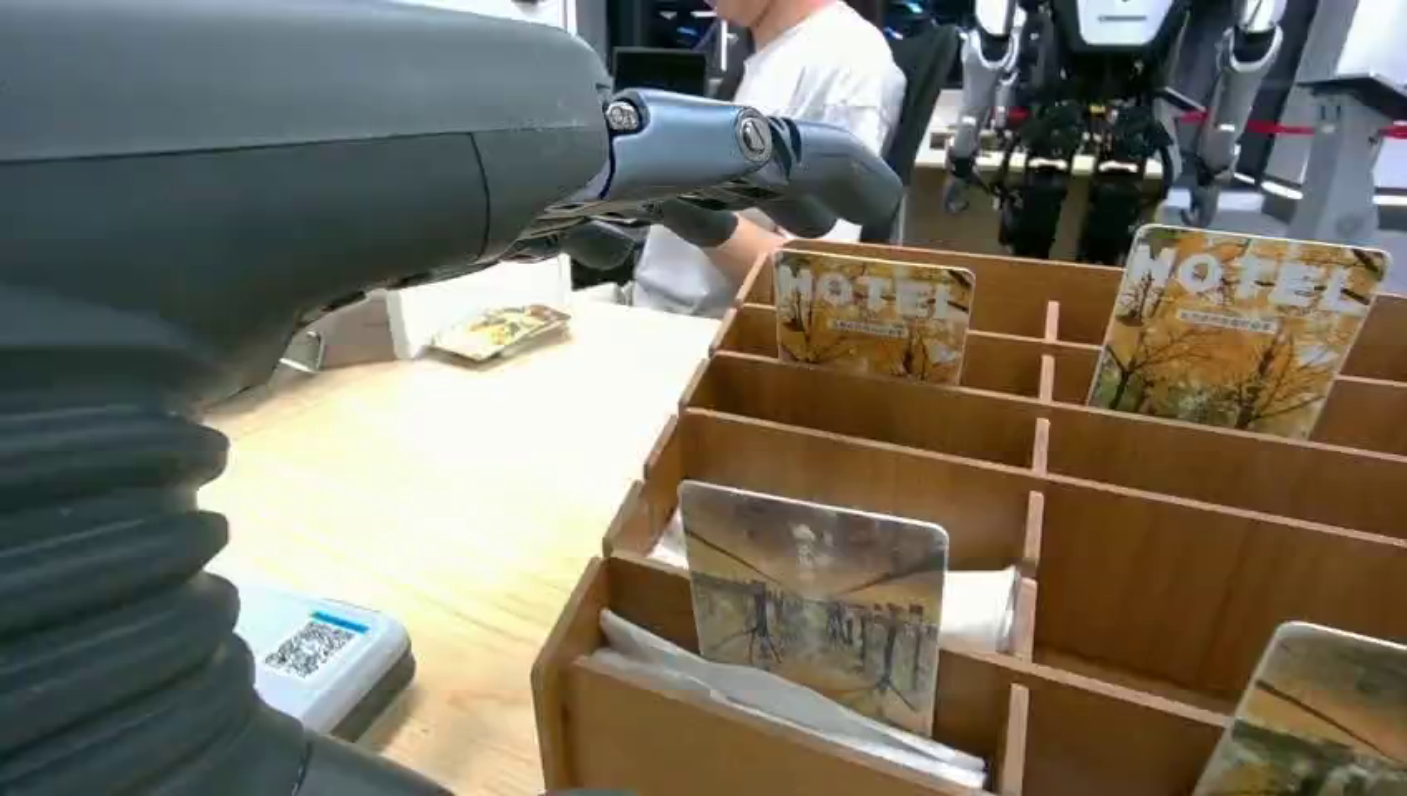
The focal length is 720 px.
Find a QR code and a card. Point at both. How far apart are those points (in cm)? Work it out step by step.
QR code: pixel (319, 639), depth: about 22.3 cm
Card: pixel (813, 576), depth: about 14.3 cm
Offset across the image: about 14.7 cm
Depth offset = 22.3 - 14.3 = 8.0 cm
Total distance = sqrt(offset across the image^2 + depth offset^2) = sqrt(14.7^2 + 8.0^2) = 16.7 cm
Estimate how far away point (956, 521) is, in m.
0.188
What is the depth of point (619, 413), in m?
0.467
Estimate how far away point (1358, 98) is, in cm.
278.8
